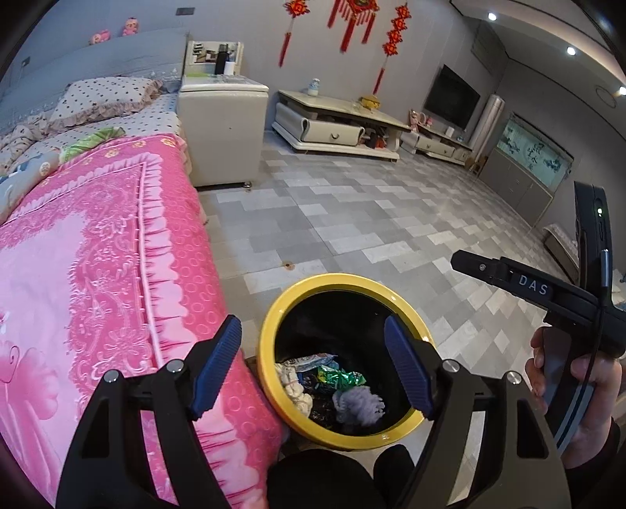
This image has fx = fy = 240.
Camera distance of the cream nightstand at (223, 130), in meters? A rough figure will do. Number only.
1.02

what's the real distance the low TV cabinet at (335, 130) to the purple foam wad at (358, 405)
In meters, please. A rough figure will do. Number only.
2.01

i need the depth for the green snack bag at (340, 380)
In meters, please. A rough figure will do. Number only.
0.43

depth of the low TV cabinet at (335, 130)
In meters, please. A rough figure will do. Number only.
1.87

